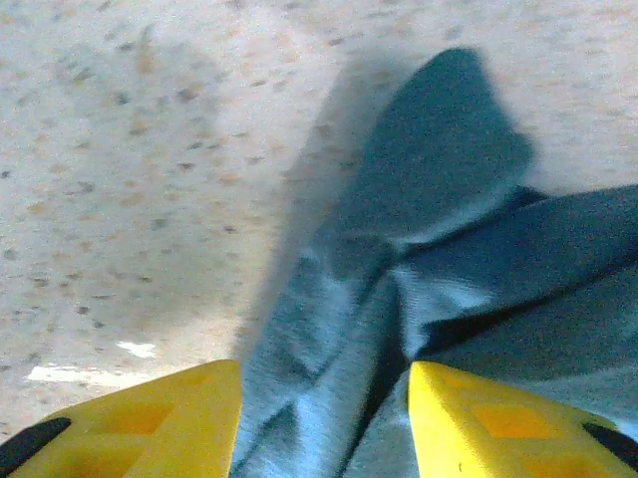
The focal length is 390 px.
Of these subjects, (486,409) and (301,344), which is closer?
(486,409)

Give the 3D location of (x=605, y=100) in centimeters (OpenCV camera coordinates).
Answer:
(10.3, -5.0, 13.7)

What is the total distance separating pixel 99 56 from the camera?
0.263 feet

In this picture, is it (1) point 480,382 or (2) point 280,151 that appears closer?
(1) point 480,382

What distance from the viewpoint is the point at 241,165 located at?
0.321 feet

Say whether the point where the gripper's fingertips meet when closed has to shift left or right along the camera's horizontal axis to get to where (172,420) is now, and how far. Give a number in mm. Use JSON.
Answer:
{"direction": "left", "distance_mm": 26}

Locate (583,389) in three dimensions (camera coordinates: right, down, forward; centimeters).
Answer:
(6.2, 3.6, 9.0)

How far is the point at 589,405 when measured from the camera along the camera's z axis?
9.4 centimetres

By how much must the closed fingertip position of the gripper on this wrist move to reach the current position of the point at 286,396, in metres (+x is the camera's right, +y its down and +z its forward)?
(-0.011, 0.012, 0.021)

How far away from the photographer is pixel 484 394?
2.83 inches

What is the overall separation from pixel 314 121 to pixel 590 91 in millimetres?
103

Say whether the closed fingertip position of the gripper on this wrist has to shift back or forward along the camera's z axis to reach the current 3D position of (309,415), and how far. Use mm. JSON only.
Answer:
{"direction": "forward", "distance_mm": 19}

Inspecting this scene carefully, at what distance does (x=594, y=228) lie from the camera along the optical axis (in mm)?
97

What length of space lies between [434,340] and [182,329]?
2.67 inches

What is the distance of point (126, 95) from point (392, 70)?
0.219 feet

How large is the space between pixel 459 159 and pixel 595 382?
6.1cm

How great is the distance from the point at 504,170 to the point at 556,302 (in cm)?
3.5

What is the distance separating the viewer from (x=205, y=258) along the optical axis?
10.2 cm

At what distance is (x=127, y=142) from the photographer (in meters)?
0.087

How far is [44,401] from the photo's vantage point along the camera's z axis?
9.8cm

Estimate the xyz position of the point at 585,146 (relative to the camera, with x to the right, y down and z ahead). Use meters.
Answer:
(0.098, -0.034, 0.141)

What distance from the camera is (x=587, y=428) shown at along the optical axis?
6.1cm

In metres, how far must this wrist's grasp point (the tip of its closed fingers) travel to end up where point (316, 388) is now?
0.021

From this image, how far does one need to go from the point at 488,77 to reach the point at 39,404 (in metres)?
0.154

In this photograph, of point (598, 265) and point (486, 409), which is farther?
point (598, 265)
